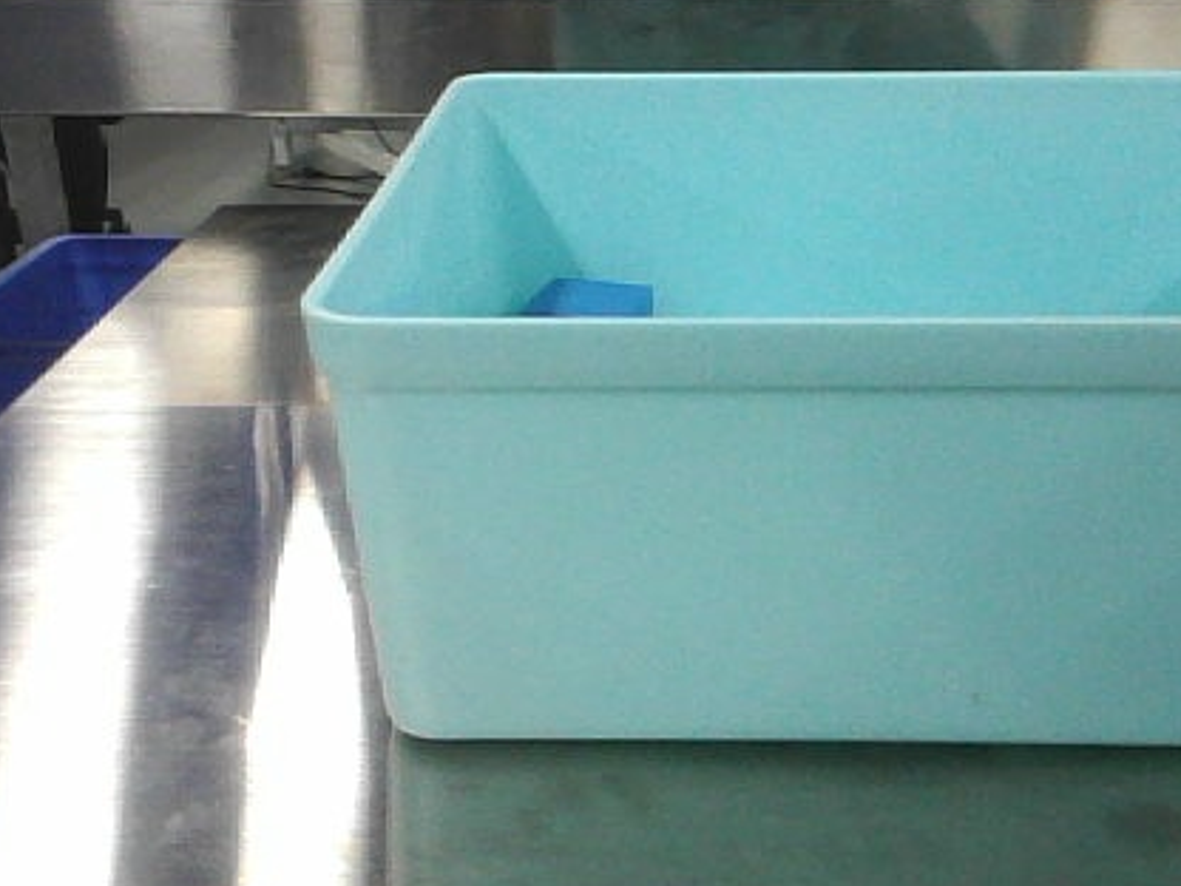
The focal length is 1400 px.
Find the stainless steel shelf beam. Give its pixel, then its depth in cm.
(120, 52), 66.3 cm
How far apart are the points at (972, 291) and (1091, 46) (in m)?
0.226
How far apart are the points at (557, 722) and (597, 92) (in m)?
0.251
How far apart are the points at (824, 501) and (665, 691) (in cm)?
5.5
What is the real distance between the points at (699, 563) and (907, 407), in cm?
5.2
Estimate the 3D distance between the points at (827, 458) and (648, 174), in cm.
23.4
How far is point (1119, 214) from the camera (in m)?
0.482
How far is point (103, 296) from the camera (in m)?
1.486
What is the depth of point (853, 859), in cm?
30.8
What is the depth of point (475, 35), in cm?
65.2
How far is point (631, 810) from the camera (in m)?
0.304
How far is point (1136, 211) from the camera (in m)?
0.482
